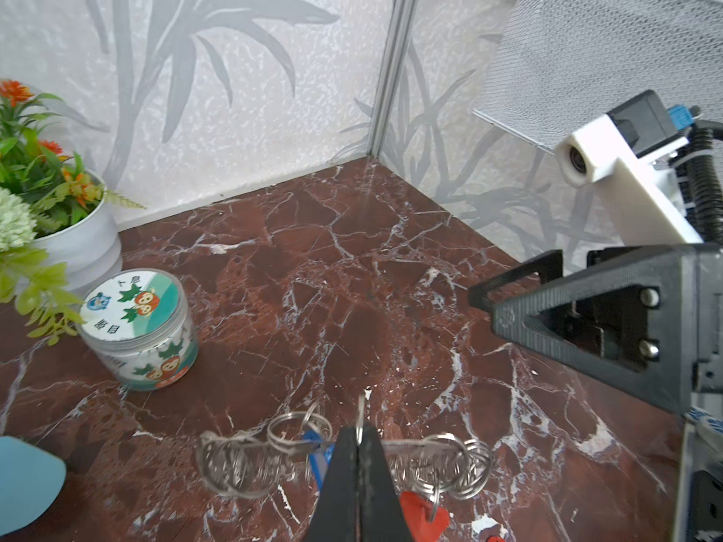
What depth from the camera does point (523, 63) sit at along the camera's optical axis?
1.645 feet

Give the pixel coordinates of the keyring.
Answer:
(250, 460)

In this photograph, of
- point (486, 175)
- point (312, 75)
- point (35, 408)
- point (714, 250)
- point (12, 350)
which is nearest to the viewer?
point (714, 250)

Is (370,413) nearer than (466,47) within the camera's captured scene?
Yes

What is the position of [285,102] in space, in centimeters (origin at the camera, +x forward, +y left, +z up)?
(56.6, 14.2, 29.4)

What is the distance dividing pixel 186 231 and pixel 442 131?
542mm

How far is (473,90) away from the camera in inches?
23.40

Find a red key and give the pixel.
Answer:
(421, 511)

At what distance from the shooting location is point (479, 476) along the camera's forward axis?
1.044ft

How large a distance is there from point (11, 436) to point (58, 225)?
180 mm

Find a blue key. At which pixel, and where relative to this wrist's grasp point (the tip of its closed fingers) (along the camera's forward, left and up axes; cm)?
(318,453), offset (20.0, 4.0, -11.4)

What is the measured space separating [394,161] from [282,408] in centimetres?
63.7

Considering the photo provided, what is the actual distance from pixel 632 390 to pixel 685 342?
0.03 meters

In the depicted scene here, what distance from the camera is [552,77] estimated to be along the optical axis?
19.20 inches

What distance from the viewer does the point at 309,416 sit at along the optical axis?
0.32 metres

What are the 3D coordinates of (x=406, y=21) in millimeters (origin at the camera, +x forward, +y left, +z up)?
(615, -90, 472)

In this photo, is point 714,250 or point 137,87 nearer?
point 714,250

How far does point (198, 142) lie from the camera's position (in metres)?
0.49

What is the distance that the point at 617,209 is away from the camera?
0.632 feet

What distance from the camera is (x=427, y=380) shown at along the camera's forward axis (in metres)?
0.39
